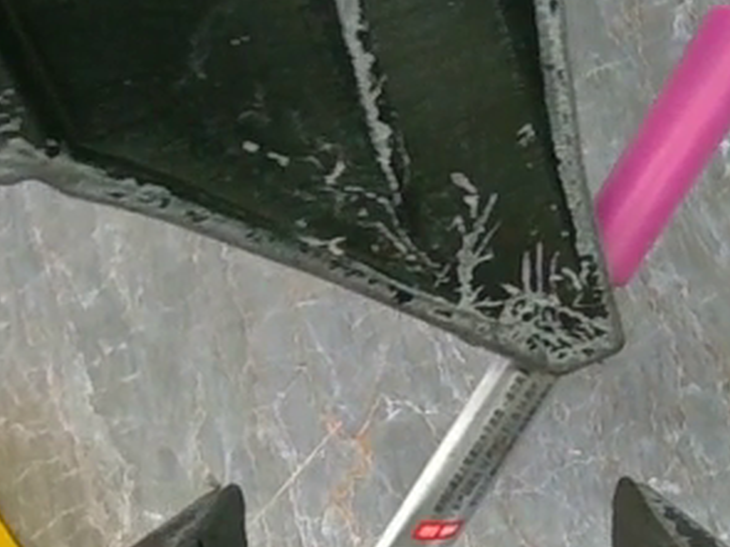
Query: Nearer to camera: the spot at (139, 365), or the spot at (162, 147)?
Result: spot at (162, 147)
Query: Looking at this photo, what's the depth of the spot at (169, 325) (metres)? Just the number.
Result: 0.432
Query: Estimate depth: the spot at (171, 18). Give it in metres. Just the number.
Result: 0.105
Query: What's the z-distance of the spot at (491, 320) from the camera (metres)? Just the number.
Result: 0.129
